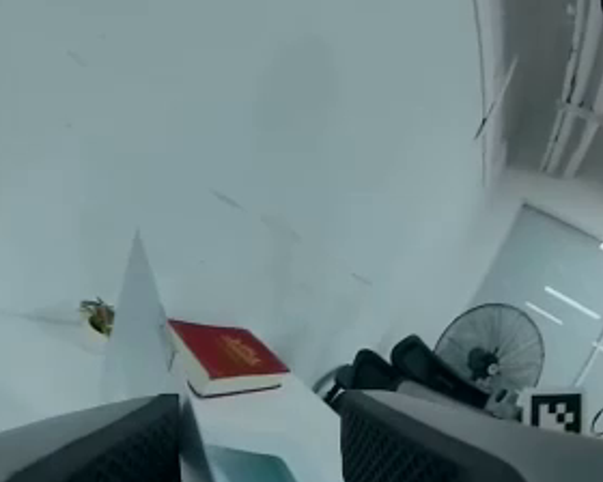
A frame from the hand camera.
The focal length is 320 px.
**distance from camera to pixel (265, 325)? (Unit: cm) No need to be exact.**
roughly 89cm

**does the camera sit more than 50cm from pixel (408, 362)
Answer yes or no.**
yes

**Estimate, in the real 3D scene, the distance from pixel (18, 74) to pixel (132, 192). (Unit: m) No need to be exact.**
roughly 0.22m

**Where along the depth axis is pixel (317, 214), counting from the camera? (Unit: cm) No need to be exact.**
roughly 82cm

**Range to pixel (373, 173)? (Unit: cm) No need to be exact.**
roughly 94cm

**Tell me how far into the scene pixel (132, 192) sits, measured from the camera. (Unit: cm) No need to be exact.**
roughly 43cm

